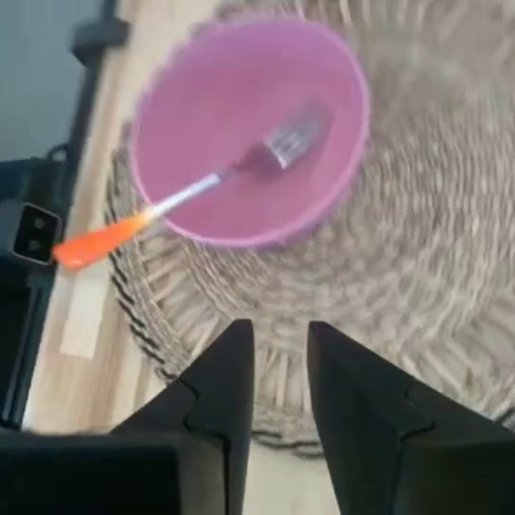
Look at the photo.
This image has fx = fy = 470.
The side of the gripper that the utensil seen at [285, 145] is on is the right.
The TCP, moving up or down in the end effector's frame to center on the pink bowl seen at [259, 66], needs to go 7 centimeters up.
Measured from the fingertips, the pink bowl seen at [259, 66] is 25 centimeters away.
